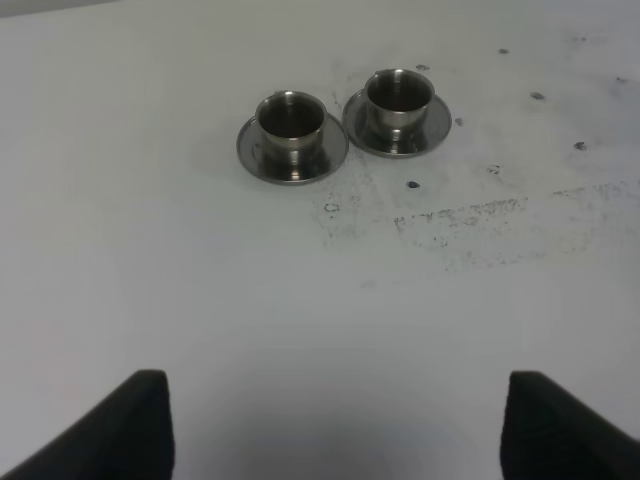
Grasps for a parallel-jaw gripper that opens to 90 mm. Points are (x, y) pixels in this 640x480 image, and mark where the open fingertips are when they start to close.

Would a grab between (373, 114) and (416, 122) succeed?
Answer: No

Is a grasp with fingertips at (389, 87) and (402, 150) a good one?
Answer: Yes

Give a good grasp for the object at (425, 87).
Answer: [[346, 113], [447, 111]]

